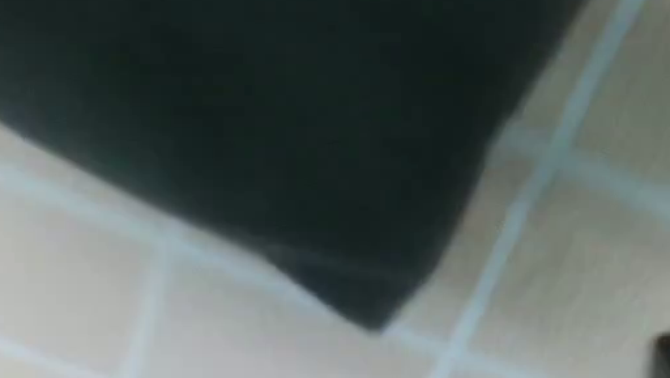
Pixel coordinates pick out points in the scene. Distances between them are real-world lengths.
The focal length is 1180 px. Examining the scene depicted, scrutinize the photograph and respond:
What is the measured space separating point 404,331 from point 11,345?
71 millimetres

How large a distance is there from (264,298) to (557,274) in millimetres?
47

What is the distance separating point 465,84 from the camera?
15.7cm

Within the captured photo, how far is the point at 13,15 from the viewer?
0.168 meters

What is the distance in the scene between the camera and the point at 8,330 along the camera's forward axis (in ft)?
0.679

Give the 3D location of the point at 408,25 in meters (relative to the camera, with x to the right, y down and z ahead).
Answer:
(0.010, -0.021, 0.154)

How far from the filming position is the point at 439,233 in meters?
0.172

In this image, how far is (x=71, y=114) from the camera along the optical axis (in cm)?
17.6

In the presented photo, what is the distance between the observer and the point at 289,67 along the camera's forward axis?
161 millimetres

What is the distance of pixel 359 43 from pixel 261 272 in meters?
0.046

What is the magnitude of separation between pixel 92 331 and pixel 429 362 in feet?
0.189

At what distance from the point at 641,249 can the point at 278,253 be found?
53 millimetres

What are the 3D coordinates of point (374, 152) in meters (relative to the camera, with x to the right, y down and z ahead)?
(0.005, -0.005, 0.166)

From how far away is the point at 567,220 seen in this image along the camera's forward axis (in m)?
0.167

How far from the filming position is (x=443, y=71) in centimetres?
15.6

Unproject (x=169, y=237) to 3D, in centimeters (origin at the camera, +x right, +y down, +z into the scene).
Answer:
(-2.6, 0.8, 18.8)

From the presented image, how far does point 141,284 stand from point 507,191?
0.209 ft

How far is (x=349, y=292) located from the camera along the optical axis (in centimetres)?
18.1
